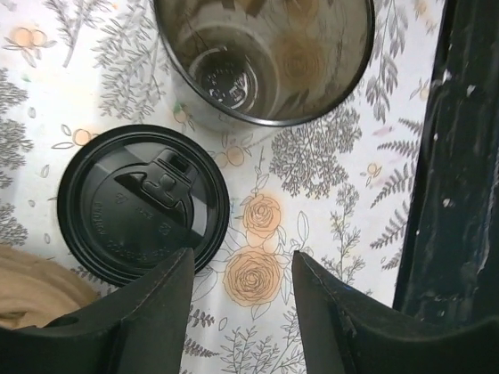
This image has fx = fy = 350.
How far to the left or right of where the gripper is pointing is the round black lid?
1: 6.0 cm left
2: 6.0 cm right
1
How far apart sideways are the gripper tips and the cup, and in what direction?
1.1 cm right
What distance is the cup from the camera at?
1: 22.7 cm
2: 45.4 cm
1
